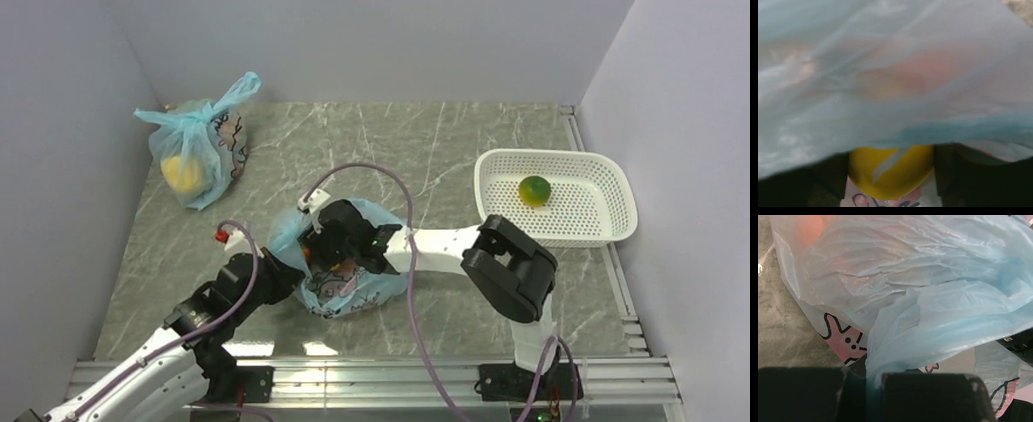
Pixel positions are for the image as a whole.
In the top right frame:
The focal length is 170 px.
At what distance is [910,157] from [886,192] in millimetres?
25

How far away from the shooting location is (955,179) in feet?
0.207

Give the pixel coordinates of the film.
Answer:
(887, 77)

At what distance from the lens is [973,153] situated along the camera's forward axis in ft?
0.254

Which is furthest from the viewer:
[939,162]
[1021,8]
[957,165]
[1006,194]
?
[1021,8]

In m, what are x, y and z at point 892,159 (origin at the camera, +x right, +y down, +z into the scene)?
(-0.004, 0.034, 0.103)

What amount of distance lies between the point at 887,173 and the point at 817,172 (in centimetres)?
4.5

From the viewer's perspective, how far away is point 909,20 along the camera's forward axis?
0.437ft

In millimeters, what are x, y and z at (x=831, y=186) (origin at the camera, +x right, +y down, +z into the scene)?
(-32, 40, 80)

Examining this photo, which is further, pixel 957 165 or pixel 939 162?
pixel 939 162

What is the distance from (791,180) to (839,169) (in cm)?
4.0

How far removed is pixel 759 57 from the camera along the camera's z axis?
7.00 inches

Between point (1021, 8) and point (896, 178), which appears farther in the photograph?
point (1021, 8)

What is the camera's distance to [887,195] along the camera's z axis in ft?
0.335

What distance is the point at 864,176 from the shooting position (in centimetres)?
10.1

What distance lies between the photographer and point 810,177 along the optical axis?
62 millimetres

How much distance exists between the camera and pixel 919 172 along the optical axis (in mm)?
105

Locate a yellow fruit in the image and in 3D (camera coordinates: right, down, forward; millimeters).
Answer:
[900, 172], at (1, 42, 101)
